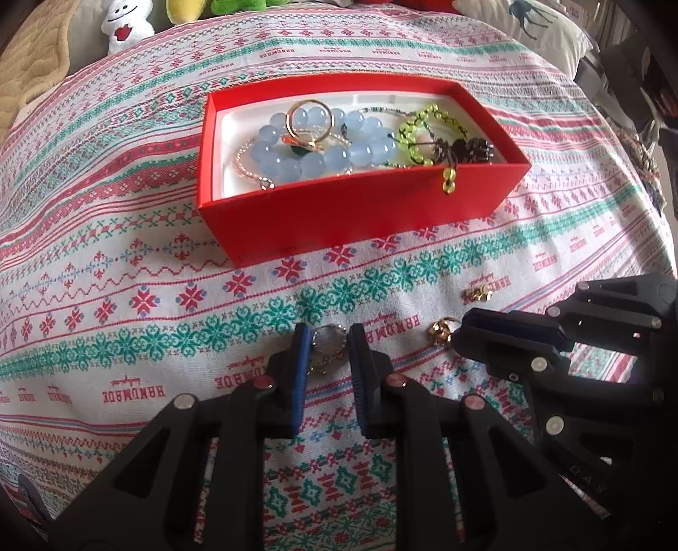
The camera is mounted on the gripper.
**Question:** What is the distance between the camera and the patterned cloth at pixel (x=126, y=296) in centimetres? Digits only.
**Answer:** 11

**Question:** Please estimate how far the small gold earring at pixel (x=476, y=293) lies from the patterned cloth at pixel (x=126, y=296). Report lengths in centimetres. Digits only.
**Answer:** 20

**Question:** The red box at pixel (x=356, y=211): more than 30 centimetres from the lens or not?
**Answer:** no

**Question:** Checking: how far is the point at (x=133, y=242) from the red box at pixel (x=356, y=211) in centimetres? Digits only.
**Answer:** 13

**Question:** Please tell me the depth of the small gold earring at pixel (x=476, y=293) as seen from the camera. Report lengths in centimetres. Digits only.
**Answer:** 14

